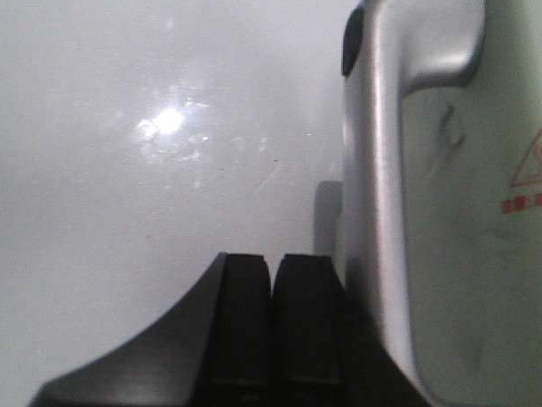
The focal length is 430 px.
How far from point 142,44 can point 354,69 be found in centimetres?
28.7

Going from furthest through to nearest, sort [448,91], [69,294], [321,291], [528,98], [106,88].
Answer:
[106,88], [69,294], [448,91], [528,98], [321,291]

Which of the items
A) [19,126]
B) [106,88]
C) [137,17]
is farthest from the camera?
[137,17]

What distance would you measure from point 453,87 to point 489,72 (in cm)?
1.2

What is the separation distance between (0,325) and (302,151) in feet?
0.812

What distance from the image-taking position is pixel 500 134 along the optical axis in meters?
0.133

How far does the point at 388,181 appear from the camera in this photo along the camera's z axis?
0.110 metres

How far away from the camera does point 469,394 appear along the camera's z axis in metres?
0.141

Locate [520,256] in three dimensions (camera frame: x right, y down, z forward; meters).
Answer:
(0.071, 0.015, 0.126)

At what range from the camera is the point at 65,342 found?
0.956 ft

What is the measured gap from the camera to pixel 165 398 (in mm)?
63

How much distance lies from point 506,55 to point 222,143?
248mm

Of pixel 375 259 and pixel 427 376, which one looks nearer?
pixel 375 259

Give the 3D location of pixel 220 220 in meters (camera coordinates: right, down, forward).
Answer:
(-0.039, 0.013, 0.335)

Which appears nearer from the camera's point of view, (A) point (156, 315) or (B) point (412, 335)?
(B) point (412, 335)

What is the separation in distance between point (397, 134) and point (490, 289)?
62mm

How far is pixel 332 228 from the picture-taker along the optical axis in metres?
0.352

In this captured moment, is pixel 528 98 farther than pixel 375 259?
Yes

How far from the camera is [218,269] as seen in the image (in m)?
0.105

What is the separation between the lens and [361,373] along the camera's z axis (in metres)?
0.074

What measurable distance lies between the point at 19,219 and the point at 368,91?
0.909ft

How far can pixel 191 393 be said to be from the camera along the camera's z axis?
0.065m

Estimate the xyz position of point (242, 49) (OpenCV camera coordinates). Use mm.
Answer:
(-25, -136, 381)
